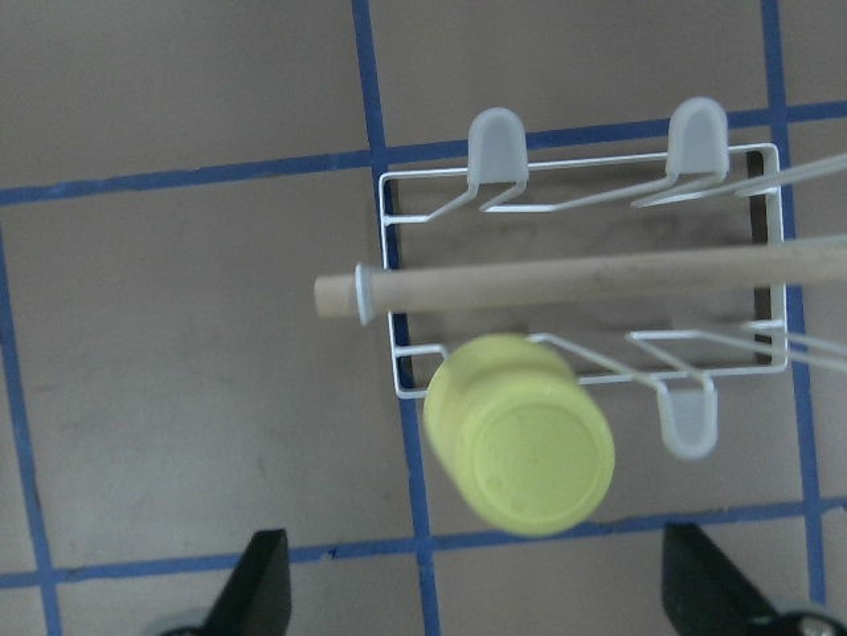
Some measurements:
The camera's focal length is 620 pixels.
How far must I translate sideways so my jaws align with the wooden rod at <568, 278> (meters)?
Around 0.032 meters right.
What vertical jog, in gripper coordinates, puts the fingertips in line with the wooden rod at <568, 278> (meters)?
Go 0.066 meters up.
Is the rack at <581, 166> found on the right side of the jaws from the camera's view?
Yes
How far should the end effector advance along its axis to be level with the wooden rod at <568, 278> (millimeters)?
39 millimeters or so.
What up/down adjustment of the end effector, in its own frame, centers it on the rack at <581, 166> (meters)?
It's 0.124 meters up in the gripper's frame.
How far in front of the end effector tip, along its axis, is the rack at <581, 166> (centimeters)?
21.7 centimeters forward.
